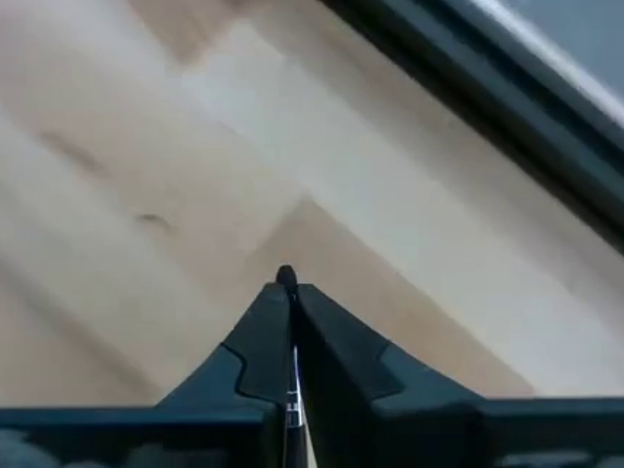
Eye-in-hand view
Question: From the viewpoint of this shot, is the point at (113, 435) under 6 cm away? Write 1 for yes and 0 for no.
Answer: 1

Question: In this picture, how far from the camera is the point at (402, 143)? Tell me briefly.
Answer: The distance from the camera to the point at (402, 143) is 15.6 cm.

Question: At what distance from the camera does the point at (297, 179) appear? Tell me briefly.
Answer: The range from the camera to the point at (297, 179) is 14.8 cm.

Question: I want to know how far the point at (297, 179) is from the point at (487, 95). Tell me briefly.
Answer: Between the point at (297, 179) and the point at (487, 95), the distance is 6.2 cm.

